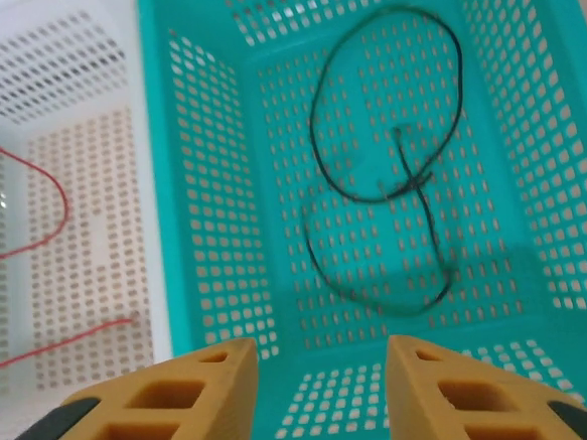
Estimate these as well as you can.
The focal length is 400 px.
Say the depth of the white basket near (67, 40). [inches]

It's roughly 13.2 inches from the lens.

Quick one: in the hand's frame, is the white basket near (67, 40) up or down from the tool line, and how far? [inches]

You'd move 2.1 inches up.

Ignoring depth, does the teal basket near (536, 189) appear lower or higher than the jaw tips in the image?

In the image, the teal basket near (536, 189) appears higher than the jaw tips.

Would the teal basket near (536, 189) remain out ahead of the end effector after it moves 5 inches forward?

Yes

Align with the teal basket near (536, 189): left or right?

My answer: right.

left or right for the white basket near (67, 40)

That's left.

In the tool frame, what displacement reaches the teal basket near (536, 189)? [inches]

It's 5.6 inches right, 1.3 inches down and 6.9 inches forward.

